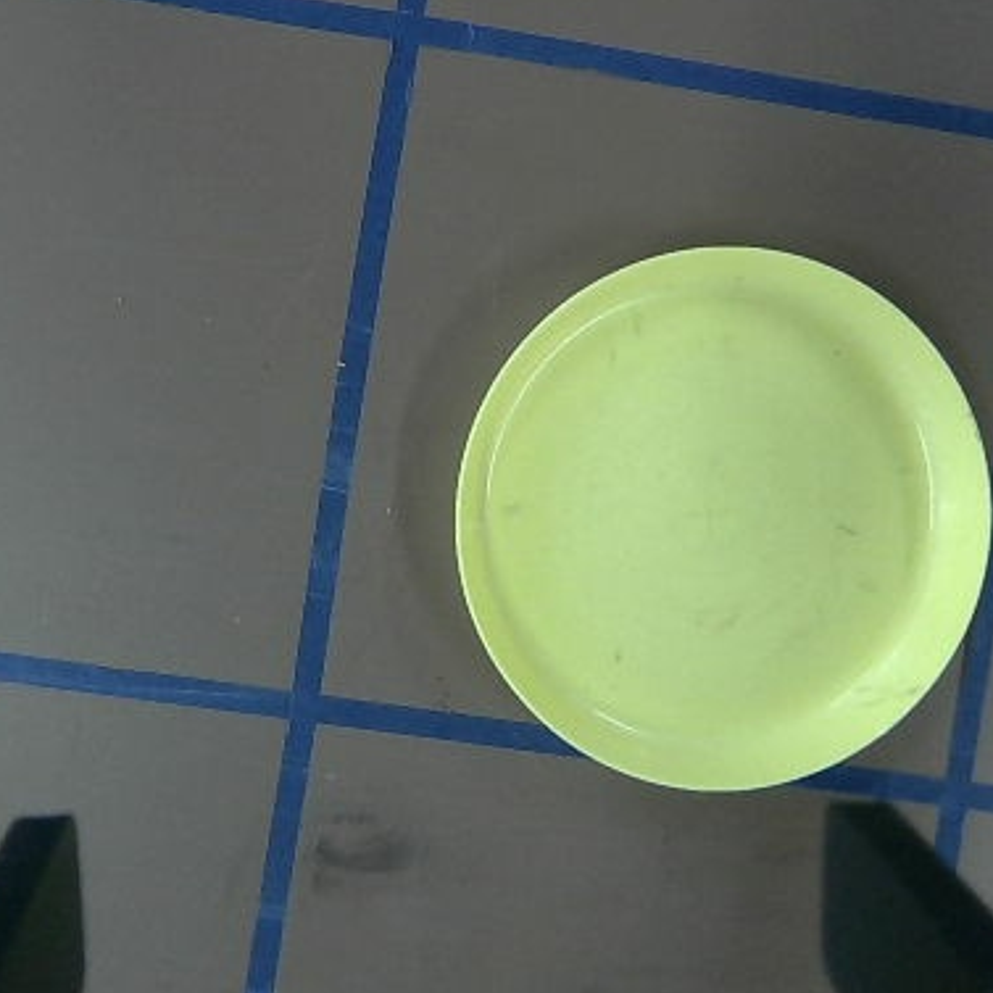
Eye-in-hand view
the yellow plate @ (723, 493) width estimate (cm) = 18.5
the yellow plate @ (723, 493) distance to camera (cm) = 42.6
